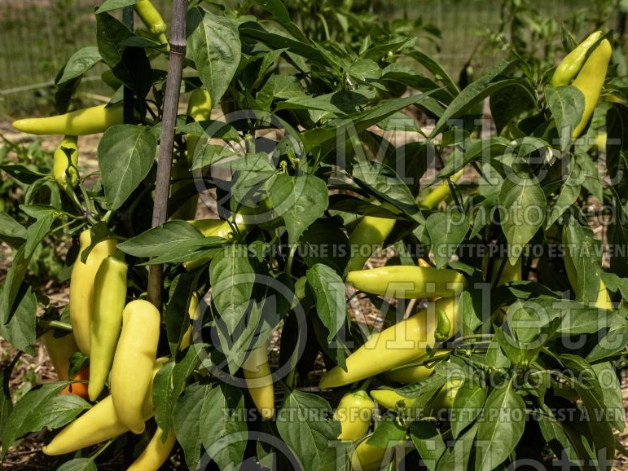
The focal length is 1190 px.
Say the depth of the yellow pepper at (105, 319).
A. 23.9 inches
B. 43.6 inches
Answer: B.
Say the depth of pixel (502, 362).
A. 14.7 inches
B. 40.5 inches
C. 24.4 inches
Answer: B.
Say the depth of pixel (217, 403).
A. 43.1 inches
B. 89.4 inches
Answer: A.
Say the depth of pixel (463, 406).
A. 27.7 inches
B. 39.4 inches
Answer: B.
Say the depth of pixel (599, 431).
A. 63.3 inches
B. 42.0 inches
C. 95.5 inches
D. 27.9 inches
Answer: B.
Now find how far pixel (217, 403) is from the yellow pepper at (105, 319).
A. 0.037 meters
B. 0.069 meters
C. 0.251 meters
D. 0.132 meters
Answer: D.
